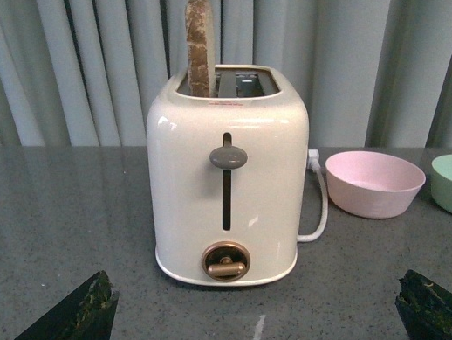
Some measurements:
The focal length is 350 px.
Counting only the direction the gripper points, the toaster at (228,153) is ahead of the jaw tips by 12.7 cm.
